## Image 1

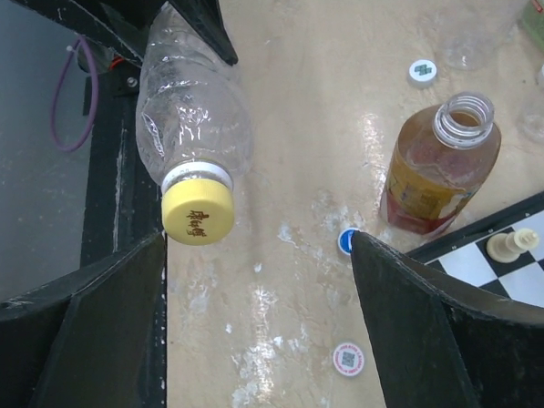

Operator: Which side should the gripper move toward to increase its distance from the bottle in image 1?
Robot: Left.
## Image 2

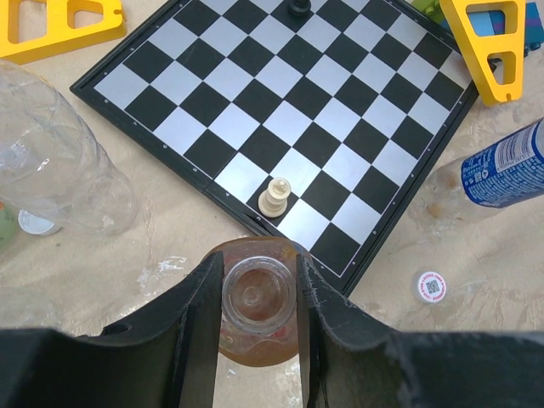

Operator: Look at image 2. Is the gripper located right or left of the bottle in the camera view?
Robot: Left.
